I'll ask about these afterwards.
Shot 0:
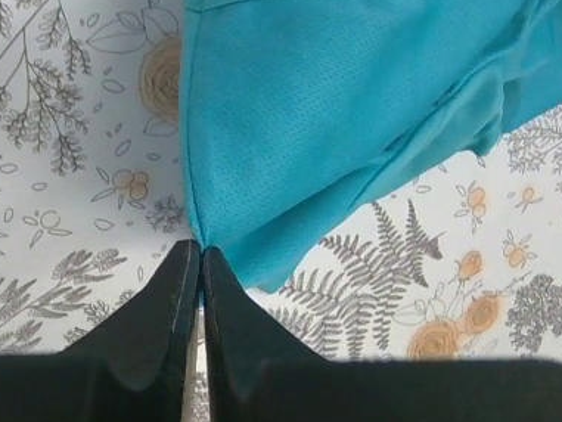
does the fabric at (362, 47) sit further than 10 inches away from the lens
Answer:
Nope
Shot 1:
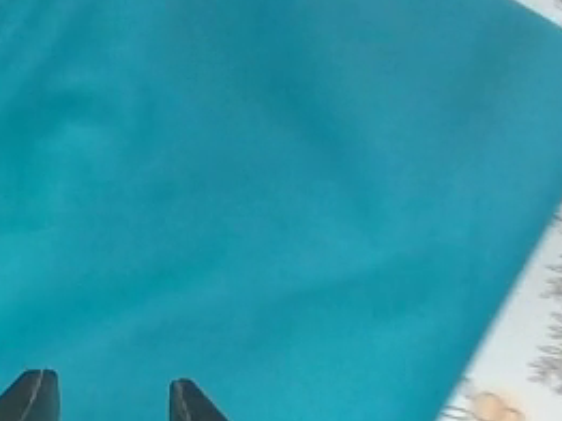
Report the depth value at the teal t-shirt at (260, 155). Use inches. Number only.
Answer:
10.7
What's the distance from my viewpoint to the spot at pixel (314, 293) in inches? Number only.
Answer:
10.5
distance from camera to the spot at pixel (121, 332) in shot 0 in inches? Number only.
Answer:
3.4
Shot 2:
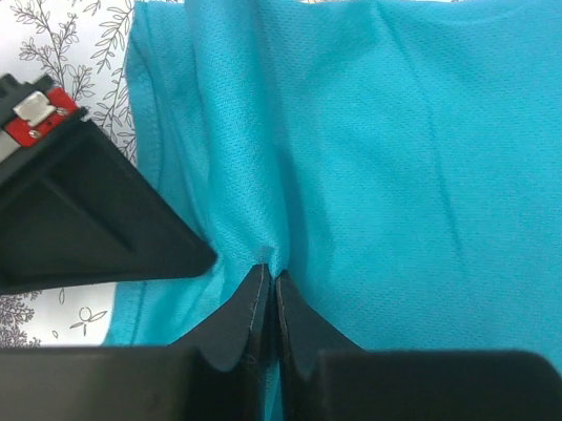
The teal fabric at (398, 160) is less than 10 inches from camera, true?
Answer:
Yep
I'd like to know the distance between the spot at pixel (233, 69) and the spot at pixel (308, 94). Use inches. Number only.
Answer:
1.5
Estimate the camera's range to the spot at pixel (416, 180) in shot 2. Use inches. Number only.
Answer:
6.6
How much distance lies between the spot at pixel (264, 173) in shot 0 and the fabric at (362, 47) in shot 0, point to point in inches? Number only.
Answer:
1.9
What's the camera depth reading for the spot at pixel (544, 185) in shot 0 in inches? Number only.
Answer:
15.2
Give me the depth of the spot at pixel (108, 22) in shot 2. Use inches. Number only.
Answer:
7.8
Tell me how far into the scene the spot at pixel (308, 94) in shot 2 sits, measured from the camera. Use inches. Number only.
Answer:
6.8
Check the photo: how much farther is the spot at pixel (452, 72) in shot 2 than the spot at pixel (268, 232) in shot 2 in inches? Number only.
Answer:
0.9
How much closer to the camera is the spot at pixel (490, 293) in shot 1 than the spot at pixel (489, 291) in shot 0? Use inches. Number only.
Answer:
4.5
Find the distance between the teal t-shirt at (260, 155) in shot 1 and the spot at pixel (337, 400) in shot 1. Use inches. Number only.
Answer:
3.1
